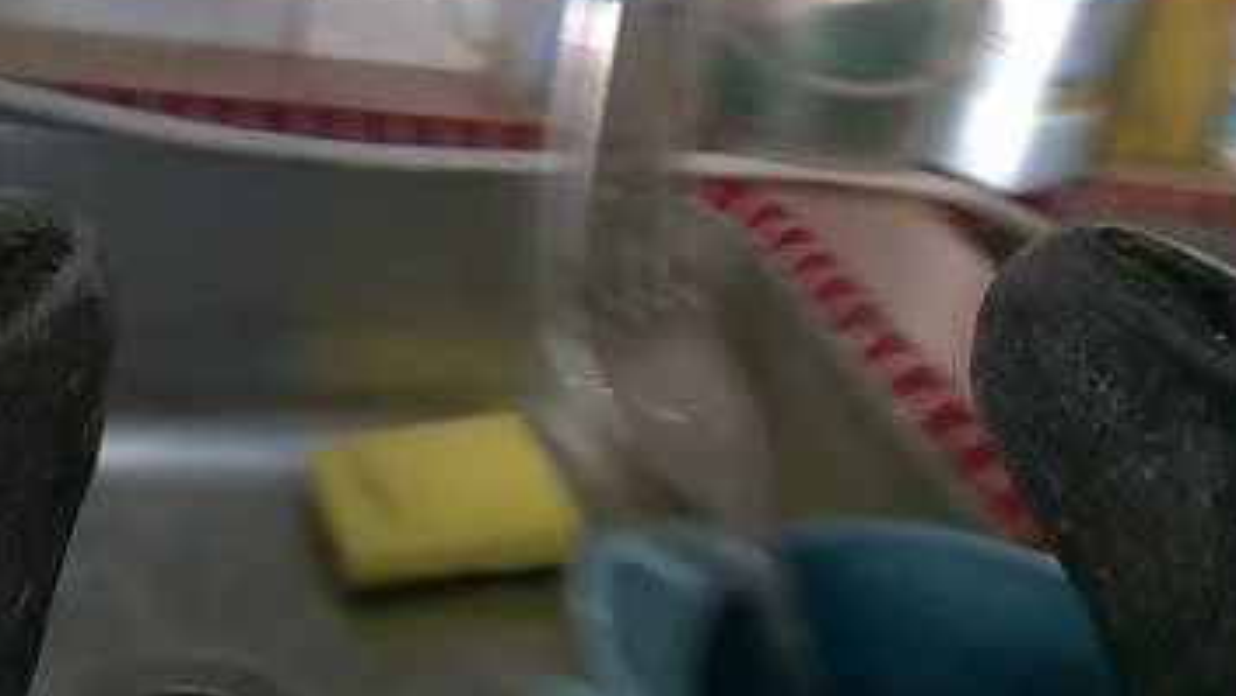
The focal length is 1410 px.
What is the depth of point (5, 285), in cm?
8.5
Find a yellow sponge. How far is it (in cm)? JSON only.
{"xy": [439, 501], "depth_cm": 54.1}
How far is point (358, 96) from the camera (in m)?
0.571
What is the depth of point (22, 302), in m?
0.084
